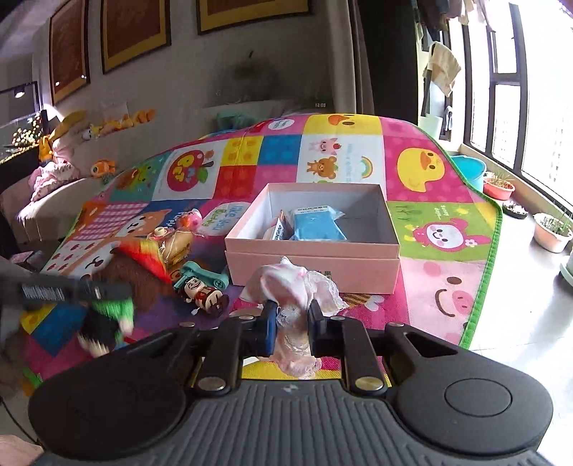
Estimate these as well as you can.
Q: Can you measure the surface at (182,152) to the surface at (290,331)?
A: The distance of the surface at (182,152) from the surface at (290,331) is about 716 mm.
Q: The surface at (182,152): less than 1300 mm from camera? Return a boolean.
A: True
Q: For this image, determine the depth of the surface at (454,279).
A: In this image, the depth of the surface at (454,279) is roughly 306 mm.
Q: For this image, determine the depth of the surface at (506,149).
A: From the lens, the surface at (506,149) is about 1974 mm away.
Q: I want to know how far the surface at (323,336) is from the camera.
A: The surface at (323,336) sits 91 mm from the camera.
Q: Please give distance of the surface at (323,336) from the surface at (506,149).
A: Between the surface at (323,336) and the surface at (506,149), the distance is 3109 mm.
Q: Calculate the distance from the surface at (382,137) to the surface at (454,279).
A: The surface at (454,279) lies at a distance from the surface at (382,137) of about 403 mm.
Q: Estimate the extra distance from the camera to the surface at (136,134) compared with the surface at (382,137).
A: The surface at (136,134) is more remote from the camera than the surface at (382,137) by 813 mm.
